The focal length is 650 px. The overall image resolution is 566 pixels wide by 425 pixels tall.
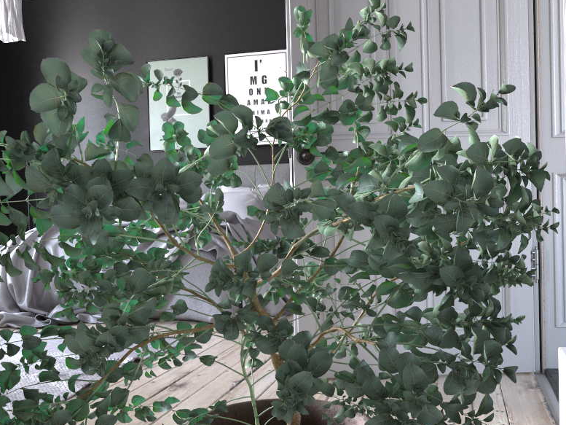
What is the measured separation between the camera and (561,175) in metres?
2.85

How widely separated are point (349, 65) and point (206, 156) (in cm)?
37

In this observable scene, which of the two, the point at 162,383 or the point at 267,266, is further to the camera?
the point at 162,383

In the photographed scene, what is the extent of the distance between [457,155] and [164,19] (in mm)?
7335

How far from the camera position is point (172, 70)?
7.65 m

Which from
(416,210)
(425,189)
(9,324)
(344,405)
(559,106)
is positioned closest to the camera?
(425,189)

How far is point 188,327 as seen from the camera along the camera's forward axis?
3.76ft

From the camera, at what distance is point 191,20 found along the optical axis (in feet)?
25.1

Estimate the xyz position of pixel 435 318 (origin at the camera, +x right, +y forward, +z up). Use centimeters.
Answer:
(20, 82, -13)

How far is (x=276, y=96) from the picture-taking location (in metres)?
1.16

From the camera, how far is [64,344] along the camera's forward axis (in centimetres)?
108

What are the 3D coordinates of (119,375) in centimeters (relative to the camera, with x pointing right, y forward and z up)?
(-27, 105, -26)

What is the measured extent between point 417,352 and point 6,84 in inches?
339

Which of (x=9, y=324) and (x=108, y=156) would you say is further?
(x=9, y=324)

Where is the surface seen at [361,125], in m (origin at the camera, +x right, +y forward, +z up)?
(0.35, 2.87, 0.39)

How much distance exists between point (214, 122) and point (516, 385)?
6.61 feet

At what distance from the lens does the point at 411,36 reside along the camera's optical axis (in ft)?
9.34

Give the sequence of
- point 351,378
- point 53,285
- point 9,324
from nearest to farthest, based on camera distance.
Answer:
1. point 351,378
2. point 9,324
3. point 53,285

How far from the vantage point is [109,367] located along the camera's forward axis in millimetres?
1060

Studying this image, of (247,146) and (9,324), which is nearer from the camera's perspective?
(247,146)

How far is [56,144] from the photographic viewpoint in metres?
0.69

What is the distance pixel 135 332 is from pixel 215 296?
3.71 m

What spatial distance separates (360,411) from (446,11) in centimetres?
226
